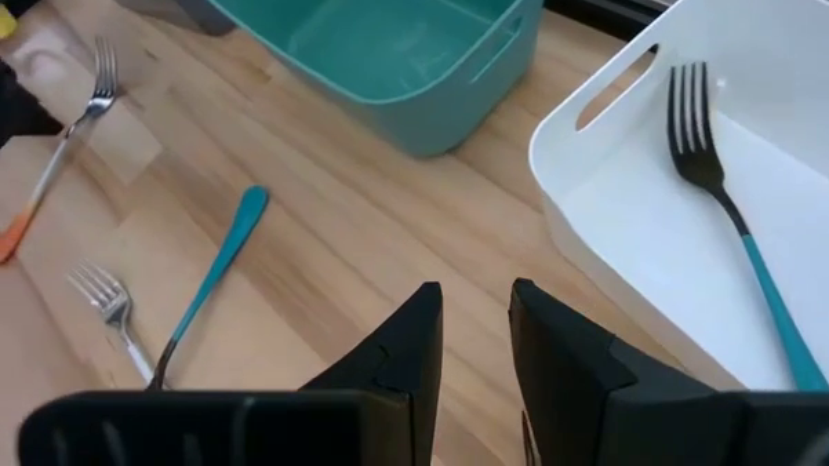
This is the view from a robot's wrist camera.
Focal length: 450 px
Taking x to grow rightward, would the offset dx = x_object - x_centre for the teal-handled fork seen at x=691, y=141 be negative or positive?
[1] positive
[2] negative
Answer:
1
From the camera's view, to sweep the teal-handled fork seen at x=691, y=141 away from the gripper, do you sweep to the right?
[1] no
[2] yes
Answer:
2
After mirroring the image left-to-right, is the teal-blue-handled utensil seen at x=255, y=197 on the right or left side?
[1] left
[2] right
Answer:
2
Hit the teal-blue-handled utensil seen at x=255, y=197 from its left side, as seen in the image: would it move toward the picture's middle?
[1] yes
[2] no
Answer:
1
